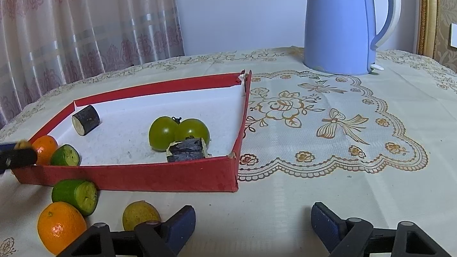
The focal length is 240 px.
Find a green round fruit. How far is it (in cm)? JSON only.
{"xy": [191, 127], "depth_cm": 21.0}
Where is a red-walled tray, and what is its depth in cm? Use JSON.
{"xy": [210, 173], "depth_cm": 17.1}
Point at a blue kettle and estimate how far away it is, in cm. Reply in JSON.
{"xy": [342, 41], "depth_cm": 37.9}
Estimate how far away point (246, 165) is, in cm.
21.2
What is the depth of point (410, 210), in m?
0.150
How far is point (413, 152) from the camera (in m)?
0.206
